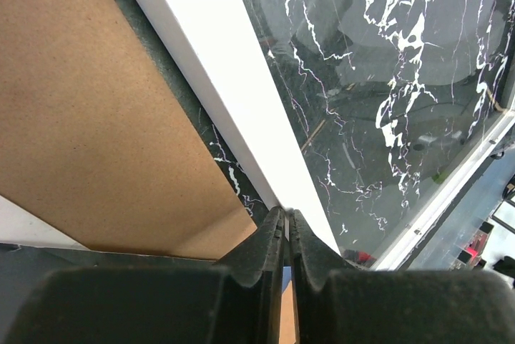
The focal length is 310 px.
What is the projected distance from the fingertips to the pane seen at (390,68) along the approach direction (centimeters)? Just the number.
9.2
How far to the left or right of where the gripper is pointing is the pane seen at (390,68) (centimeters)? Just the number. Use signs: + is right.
6.5
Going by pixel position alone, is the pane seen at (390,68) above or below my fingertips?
above
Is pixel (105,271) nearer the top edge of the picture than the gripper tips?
no
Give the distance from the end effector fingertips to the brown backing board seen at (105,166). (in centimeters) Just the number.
7.8
